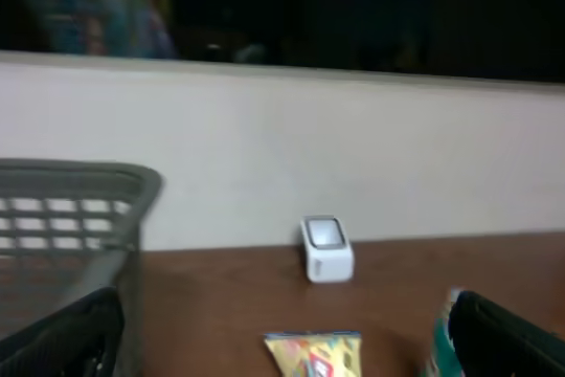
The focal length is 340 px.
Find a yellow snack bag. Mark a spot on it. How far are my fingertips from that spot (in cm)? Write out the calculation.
Where the fingertips would meet: at (282, 309), depth ≈ 9.5 cm
Yellow snack bag: at (312, 354), depth ≈ 41.7 cm
Forward = object depth − fingertip depth = 41.7 − 9.5 = 32.2 cm
Right of the fingertips ≈ 3.3 cm
Down from the fingertips ≈ 17.0 cm
Total distance = √(forward² + right² + down²) = √(32.2² + 3.3² + 17.0²) = 36.6 cm
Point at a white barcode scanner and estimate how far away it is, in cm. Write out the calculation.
Location: (329, 251)
Edges: (324, 216), (332, 282)
Apparent span = √((332 − 324)² + (282 − 216)²) = 66 px
True span ≈ 13.3 cm
Distance from the camera = focal length × true span / apparent span = 340 × 13.3 / 66 = 68.5 cm
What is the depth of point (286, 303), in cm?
59.6
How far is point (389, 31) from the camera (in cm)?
71.0
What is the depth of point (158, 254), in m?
0.703
